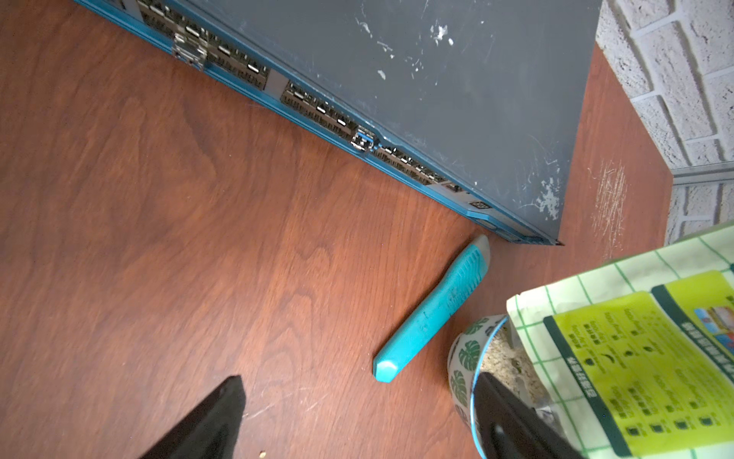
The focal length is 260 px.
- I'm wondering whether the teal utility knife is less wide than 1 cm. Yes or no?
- no
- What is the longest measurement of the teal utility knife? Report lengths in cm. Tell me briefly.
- It's about 15.6 cm long.
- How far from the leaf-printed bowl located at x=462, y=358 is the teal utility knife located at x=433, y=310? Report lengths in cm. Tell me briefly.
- Best guess: 4.2 cm.
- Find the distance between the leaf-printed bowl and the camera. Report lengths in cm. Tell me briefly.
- Maybe 21.0 cm.
